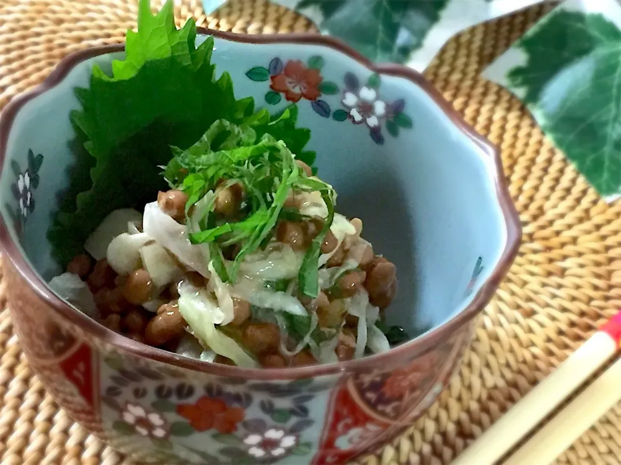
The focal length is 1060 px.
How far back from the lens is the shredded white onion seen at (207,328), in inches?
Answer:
Approximately 8.7 in.
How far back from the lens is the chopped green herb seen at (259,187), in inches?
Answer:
Approximately 9.2 in.
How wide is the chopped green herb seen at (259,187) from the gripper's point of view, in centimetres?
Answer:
Looks like 3.7 cm.
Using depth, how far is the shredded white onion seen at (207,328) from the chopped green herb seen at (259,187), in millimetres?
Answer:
That's roughly 34 mm.
